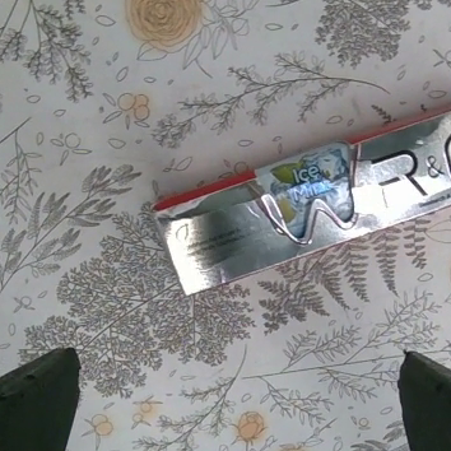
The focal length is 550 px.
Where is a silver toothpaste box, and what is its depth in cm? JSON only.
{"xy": [372, 180], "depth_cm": 27.4}
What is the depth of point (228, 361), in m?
0.340
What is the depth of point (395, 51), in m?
0.300
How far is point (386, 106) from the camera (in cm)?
30.7
